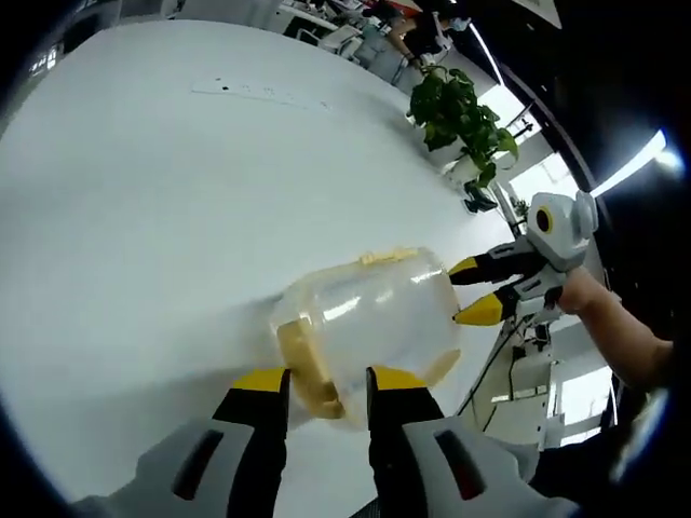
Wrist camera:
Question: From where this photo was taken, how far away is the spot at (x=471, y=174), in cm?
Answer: 56.3 centimeters from the camera.

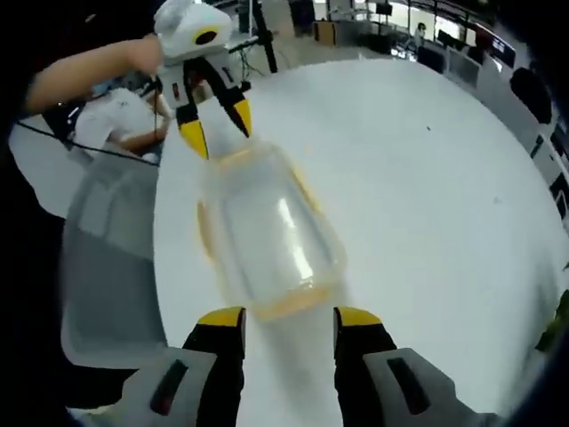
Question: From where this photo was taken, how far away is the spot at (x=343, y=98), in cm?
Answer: 37.2 centimeters from the camera.

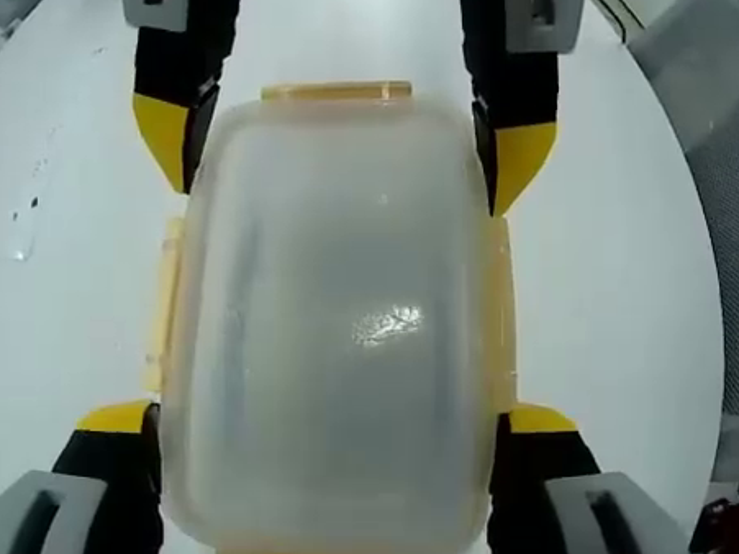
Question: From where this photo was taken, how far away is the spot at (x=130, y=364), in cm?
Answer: 16.9 centimeters from the camera.

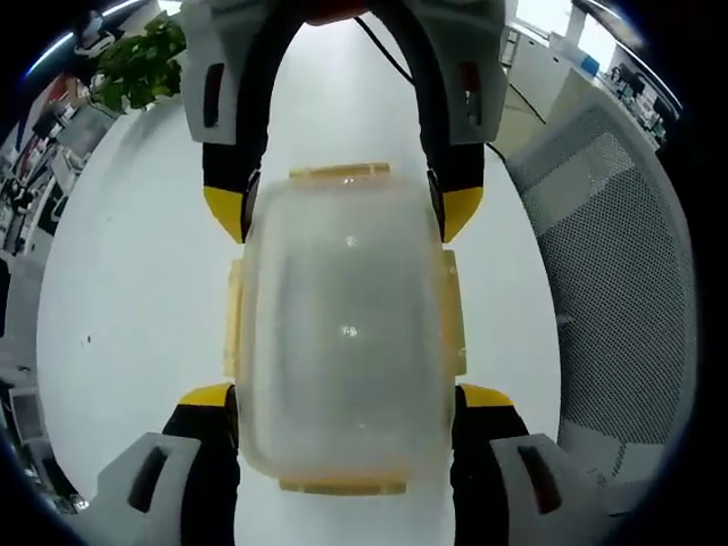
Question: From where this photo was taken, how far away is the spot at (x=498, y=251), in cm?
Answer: 19.5 centimeters from the camera.

